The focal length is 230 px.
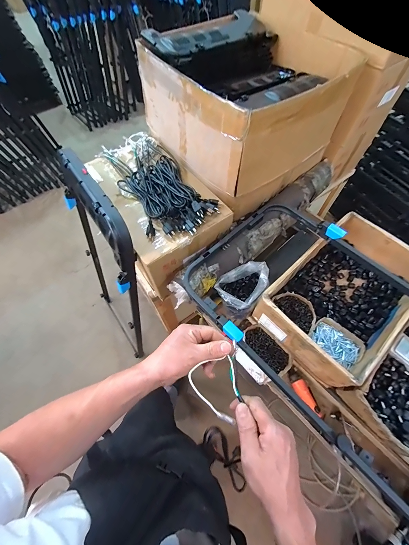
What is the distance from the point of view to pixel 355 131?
0.942 m

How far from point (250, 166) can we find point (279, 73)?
0.441 m

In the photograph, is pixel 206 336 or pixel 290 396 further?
pixel 290 396

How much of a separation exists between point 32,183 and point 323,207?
95.78 inches

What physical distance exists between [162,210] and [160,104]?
38.5 cm

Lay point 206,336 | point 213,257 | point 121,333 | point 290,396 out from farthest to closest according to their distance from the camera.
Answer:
point 121,333 > point 213,257 > point 290,396 > point 206,336

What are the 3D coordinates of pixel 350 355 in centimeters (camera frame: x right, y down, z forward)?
(46.1, 26.2, 73.9)

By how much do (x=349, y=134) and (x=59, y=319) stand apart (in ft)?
6.474

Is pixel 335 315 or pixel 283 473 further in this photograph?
pixel 335 315

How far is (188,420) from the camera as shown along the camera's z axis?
124.8cm

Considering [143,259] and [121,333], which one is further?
[121,333]

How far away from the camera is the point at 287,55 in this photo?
36.49 inches

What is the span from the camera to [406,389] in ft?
2.336

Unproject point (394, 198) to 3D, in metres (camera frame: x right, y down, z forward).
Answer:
(1.202, -0.465, 1.483)

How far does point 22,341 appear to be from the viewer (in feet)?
5.240

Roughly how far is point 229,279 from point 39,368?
1.496 meters

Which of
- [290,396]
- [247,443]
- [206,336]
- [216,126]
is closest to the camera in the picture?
[247,443]

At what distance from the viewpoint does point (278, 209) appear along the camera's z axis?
862 millimetres

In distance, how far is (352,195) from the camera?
1.699 m

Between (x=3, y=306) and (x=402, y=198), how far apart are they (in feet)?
9.100

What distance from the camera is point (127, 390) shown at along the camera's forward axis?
36.0 cm

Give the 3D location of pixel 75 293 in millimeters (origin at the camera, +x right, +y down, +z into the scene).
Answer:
(-942, 151, 1721)

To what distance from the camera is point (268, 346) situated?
0.815 meters
